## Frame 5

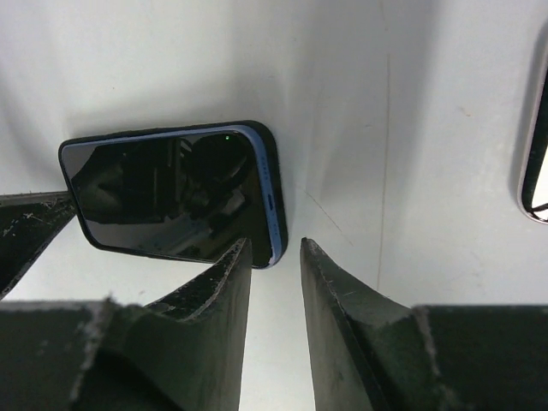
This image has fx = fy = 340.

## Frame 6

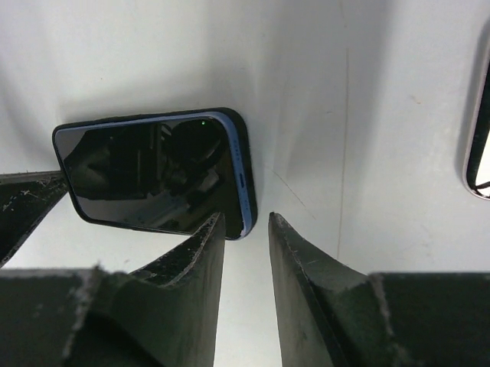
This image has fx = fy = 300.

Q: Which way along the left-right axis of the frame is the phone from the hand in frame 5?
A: left
